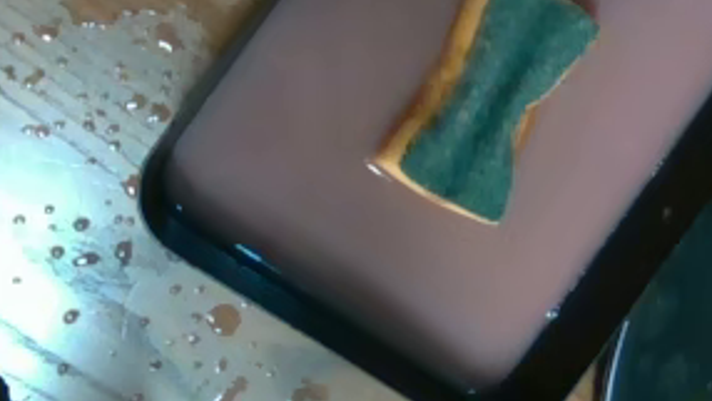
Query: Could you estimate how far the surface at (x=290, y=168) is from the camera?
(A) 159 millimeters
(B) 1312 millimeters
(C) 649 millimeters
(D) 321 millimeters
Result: D
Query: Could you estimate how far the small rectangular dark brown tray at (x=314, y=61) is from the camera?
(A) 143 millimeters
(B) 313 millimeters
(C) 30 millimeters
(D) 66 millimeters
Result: B
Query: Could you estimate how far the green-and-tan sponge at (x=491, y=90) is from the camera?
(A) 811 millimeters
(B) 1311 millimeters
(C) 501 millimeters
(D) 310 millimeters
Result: D
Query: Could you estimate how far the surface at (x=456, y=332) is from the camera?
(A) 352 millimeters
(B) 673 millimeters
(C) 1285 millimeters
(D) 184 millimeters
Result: A
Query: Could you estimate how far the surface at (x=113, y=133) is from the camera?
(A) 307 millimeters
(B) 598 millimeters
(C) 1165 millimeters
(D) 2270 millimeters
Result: A
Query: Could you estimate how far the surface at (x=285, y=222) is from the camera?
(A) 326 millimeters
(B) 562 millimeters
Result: A
